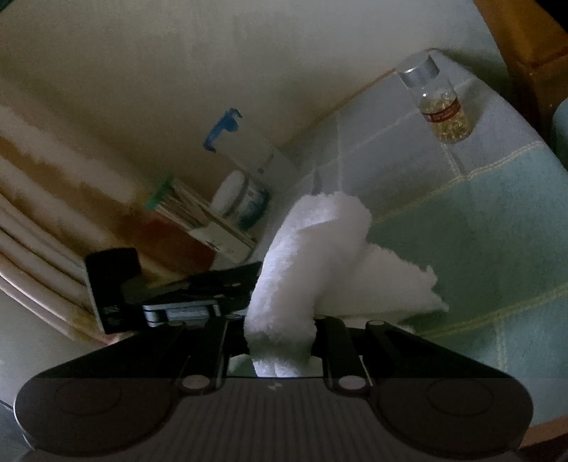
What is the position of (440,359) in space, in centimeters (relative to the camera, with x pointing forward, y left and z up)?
(6.1, -4.7, -3.1)

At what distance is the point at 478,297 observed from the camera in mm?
141

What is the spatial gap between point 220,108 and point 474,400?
62.7cm

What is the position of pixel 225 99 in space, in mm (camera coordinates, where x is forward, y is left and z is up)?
(511, 114, 328)

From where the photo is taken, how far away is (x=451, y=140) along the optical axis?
0.215 m

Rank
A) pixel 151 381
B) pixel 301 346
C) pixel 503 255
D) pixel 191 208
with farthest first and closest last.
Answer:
pixel 191 208
pixel 503 255
pixel 301 346
pixel 151 381

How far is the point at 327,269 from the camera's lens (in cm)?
10.8

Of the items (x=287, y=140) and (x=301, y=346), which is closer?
(x=301, y=346)

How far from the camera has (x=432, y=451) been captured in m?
0.031

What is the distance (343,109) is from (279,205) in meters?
0.234

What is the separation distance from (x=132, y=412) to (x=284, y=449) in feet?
0.103

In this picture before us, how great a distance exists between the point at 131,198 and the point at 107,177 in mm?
82

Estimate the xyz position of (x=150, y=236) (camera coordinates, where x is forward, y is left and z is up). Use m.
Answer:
(0.570, 0.296, 0.029)

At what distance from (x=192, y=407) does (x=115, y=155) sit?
82.2 cm

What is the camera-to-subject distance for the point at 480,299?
138mm

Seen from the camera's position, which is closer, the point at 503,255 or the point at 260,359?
the point at 260,359

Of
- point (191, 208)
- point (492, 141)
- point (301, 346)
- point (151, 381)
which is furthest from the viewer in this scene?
point (191, 208)

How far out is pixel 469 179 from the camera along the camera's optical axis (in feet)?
0.609

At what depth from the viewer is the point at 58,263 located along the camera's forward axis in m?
0.399

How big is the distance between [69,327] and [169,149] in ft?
1.660

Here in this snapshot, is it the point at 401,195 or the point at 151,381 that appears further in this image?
the point at 401,195

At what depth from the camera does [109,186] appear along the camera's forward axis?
51.0cm

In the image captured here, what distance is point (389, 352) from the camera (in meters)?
0.069
